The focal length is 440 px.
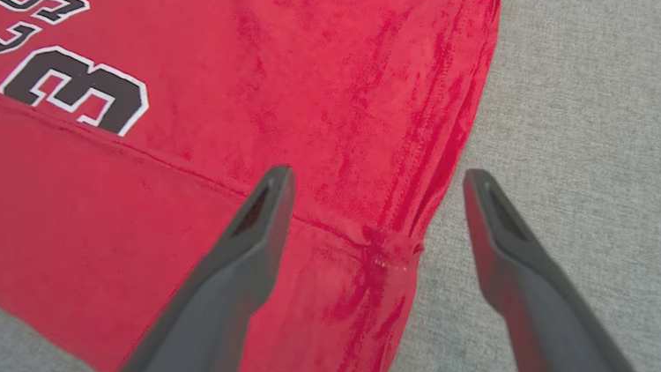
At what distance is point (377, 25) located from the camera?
0.703 ft

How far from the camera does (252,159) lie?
0.191m

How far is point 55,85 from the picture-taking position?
8.86 inches

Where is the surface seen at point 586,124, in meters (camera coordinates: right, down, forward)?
(0.114, -0.027, 0.183)

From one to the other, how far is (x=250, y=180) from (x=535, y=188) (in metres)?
0.119

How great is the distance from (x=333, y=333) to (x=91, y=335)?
0.306 ft

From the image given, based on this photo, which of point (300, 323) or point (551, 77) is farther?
point (551, 77)

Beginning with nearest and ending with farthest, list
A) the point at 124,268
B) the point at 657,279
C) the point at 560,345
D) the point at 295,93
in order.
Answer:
the point at 560,345 < the point at 657,279 < the point at 124,268 < the point at 295,93

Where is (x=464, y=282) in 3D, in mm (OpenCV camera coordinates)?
(51, 36, 164)

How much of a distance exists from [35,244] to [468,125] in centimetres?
19.2

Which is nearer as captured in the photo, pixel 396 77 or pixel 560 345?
pixel 560 345

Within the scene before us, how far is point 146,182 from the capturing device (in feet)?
0.636

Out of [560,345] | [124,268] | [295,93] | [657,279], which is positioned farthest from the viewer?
[295,93]

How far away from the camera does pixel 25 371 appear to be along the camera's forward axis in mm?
177

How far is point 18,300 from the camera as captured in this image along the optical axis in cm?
18.6

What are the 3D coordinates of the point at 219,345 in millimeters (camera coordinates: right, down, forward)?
(-17, 24, 70)

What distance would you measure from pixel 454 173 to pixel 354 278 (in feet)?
0.192

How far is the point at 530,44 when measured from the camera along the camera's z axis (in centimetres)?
20.5

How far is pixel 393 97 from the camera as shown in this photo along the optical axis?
0.195 meters

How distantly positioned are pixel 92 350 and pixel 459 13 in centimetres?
21.5

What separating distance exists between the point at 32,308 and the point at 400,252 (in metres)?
0.148

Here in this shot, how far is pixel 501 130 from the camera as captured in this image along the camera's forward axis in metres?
0.186

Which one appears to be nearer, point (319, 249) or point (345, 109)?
point (319, 249)
